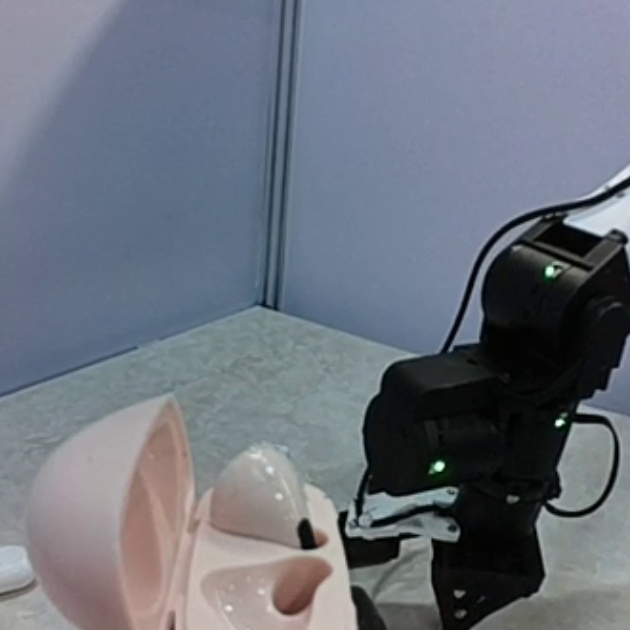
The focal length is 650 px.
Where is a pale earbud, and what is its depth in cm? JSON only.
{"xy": [258, 501], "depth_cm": 8.3}
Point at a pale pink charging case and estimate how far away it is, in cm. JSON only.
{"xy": [132, 560], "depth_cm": 6.7}
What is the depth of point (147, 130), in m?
0.85
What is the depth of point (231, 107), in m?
0.97
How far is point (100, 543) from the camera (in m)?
0.06
